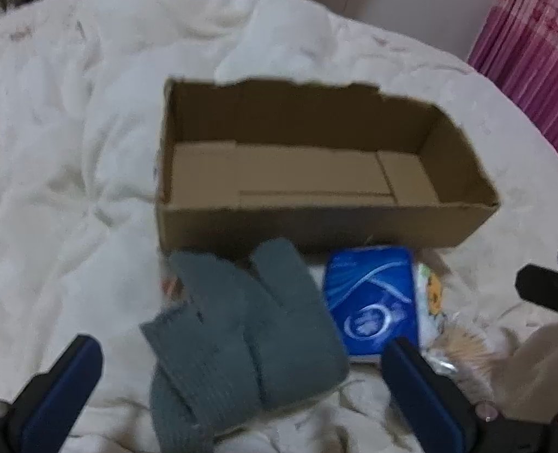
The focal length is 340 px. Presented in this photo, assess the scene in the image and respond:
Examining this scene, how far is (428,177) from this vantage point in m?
0.311

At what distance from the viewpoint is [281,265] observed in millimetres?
199

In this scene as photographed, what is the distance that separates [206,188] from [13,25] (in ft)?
2.024

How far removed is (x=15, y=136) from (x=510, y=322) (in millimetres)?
616

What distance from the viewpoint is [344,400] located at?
18.1 centimetres

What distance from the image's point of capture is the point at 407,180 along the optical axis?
0.303 metres

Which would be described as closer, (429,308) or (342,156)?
(429,308)

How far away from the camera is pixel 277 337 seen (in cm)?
16.7

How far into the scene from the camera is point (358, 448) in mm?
162

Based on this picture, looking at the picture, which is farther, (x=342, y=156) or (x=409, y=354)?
(x=342, y=156)

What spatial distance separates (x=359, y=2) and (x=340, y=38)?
1.473 metres

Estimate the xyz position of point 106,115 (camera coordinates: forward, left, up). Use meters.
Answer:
(0.306, 0.178, 0.122)

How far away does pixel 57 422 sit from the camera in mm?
63

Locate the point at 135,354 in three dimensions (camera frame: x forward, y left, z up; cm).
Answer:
(17.8, 8.6, -7.7)

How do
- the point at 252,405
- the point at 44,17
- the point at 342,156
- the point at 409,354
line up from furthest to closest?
the point at 44,17, the point at 342,156, the point at 252,405, the point at 409,354

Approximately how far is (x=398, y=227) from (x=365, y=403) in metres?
0.118

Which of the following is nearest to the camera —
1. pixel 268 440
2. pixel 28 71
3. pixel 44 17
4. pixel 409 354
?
pixel 409 354

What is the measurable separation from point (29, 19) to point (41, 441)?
30.08 inches

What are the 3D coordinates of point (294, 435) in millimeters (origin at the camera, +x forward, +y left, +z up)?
(171, -13, -123)

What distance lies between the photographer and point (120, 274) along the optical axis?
207 millimetres

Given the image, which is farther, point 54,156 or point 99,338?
point 54,156

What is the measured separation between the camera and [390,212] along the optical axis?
0.672 feet

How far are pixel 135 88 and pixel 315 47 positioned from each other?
0.313m
